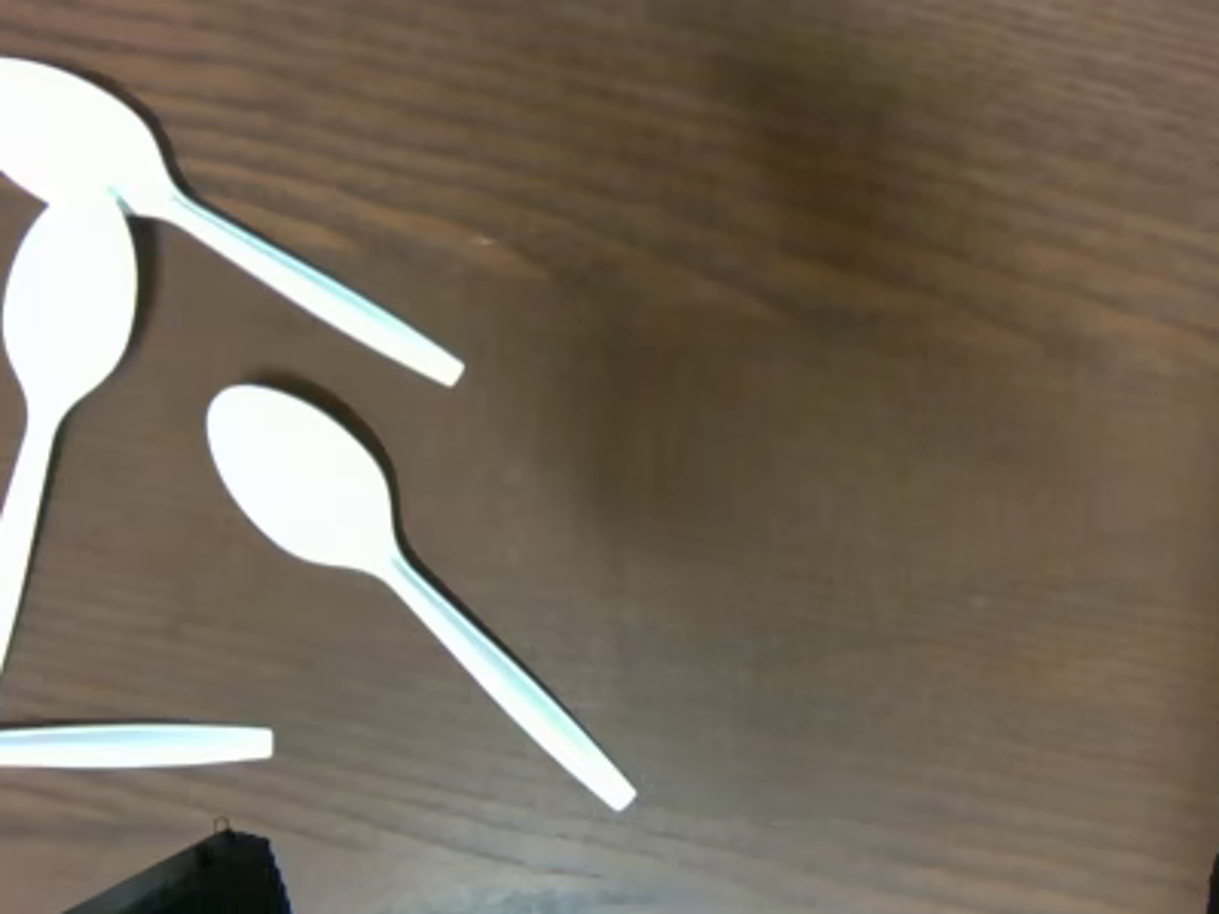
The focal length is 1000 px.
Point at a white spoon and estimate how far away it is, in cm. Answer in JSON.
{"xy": [303, 475], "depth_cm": 29.7}
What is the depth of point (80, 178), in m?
0.30
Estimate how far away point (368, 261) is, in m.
0.31
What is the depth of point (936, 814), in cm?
30.7
